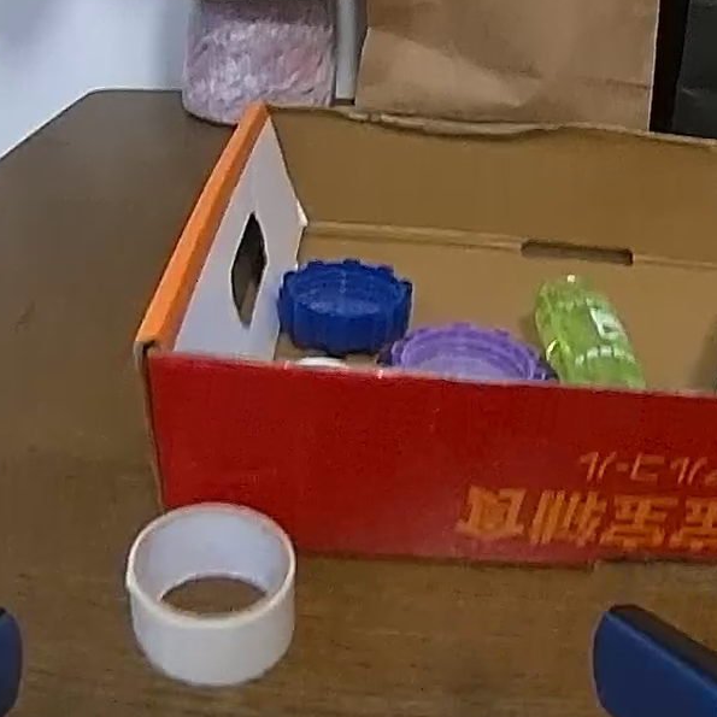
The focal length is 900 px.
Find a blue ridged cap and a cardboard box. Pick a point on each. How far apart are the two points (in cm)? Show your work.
Blue ridged cap: at (340, 310), depth ≈ 35.4 cm
Cardboard box: at (366, 462), depth ≈ 24.7 cm
Difference across the image ≈ 5.2 cm
Depth difference = 35.4 - 24.7 = 10.7 cm
Total distance = sqrt(difference across the image^2 + depth difference^2) = sqrt(5.2^2 + 10.7^2) = 11.9 cm
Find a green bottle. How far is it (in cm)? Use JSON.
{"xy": [588, 347], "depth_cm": 32.0}
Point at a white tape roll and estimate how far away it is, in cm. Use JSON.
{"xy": [212, 538], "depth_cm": 25.5}
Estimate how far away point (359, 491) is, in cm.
25.4
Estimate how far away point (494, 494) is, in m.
0.251
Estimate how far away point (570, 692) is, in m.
0.231
